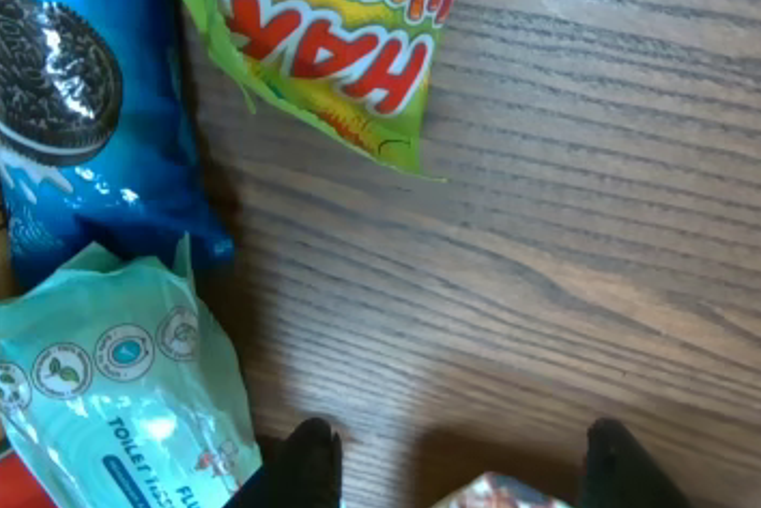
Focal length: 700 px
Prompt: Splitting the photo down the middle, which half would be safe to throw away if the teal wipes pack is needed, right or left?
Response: right

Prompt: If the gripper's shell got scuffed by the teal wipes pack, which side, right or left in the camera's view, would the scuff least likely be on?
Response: right

